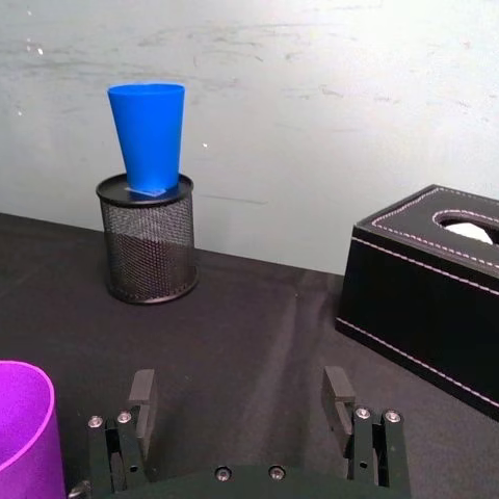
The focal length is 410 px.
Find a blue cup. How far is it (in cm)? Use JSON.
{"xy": [146, 109], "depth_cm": 31.1}
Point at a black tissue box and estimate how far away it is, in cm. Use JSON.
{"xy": [444, 301], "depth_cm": 25.6}
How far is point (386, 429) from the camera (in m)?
0.13
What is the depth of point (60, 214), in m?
0.91
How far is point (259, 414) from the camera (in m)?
0.26
